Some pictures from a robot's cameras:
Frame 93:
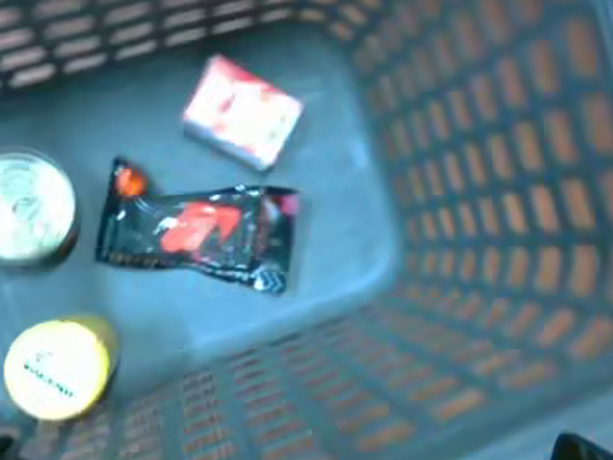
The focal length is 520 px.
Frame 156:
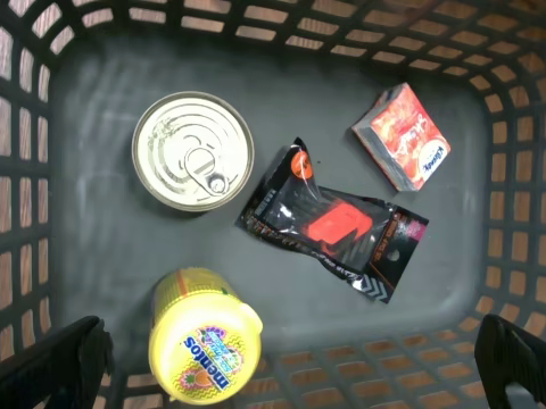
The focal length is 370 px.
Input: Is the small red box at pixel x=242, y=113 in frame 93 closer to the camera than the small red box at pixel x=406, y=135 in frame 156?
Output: No.
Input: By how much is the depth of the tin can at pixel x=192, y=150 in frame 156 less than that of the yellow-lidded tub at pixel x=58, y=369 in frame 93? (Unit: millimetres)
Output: 69
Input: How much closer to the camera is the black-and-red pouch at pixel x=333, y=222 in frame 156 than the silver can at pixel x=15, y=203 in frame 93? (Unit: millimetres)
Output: 66
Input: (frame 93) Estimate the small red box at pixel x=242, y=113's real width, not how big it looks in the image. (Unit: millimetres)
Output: 74
